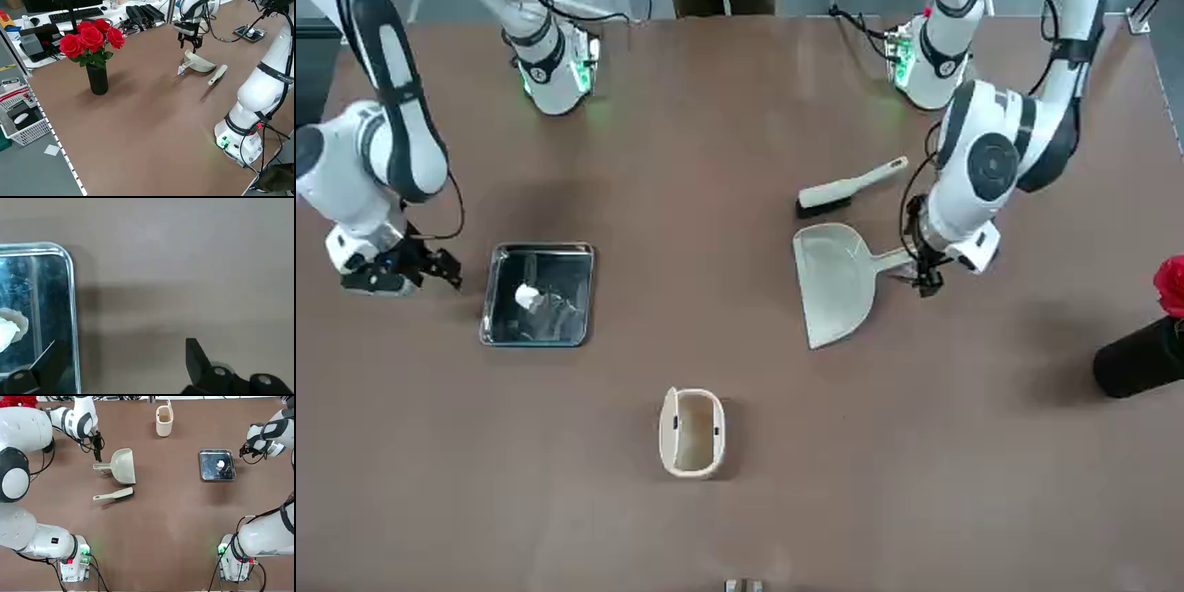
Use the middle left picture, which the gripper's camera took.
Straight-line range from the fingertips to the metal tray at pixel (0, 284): 16.6 centimeters.
